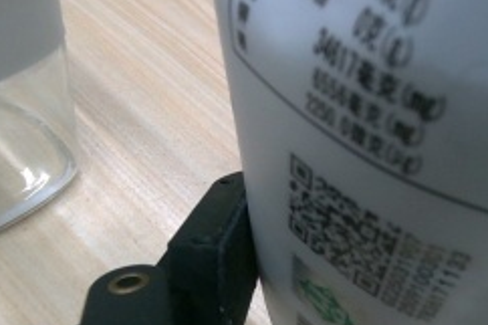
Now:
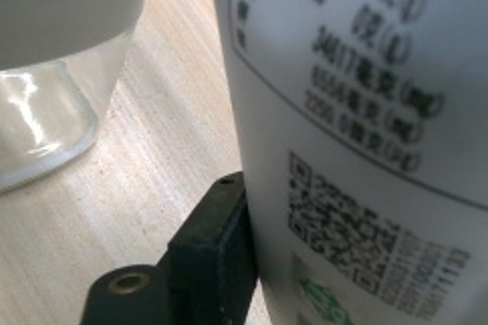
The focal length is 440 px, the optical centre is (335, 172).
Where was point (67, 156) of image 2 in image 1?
[54, 190]
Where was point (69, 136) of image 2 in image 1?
[52, 173]
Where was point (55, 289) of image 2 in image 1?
[60, 302]
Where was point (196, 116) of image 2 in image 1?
[168, 136]
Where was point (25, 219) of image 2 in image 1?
[26, 249]
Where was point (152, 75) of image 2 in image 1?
[122, 112]
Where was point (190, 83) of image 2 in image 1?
[159, 111]
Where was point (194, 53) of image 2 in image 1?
[158, 86]
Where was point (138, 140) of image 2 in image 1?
[117, 166]
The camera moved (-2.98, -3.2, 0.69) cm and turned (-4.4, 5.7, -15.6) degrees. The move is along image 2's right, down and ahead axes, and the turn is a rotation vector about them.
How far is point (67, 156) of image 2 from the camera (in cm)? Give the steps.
Same point in image 1: (54, 190)
Lens distortion: small
Corrected for the turn = (54, 190) rotated by (4.4, -5.7, 15.6) degrees = (-3, 68)
Disparity in y = 68 - 156 = -88 px
Pixels from centre = 68 - 172 = -104 px
Depth = (focal length * move down - pixels from centre * move ahead) / disparity = (440 * (-3.2) - (-104) * 0.69) / (-88) = (-1408 - (-71.76)) / (-88) = -1336.24 / (-88) = 15.2 cm
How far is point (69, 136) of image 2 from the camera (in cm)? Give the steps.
Same point in image 1: (52, 173)
Lens distortion: small
Corrected for the turn = (52, 173) rotated by (4.4, -5.7, 15.6) degrees = (-1, 49)
Disparity in y = 49 - 136 = -87 px
Pixels from centre = 49 - 172 = -123 px
Depth = (focal length * move down - pixels from centre * move ahead) / disparity = (440 * (-3.2) - (-123) * 0.69) / (-87) = (-1408 - (-84.87)) / (-87) = -1323.13 / (-87) = 15.2 cm
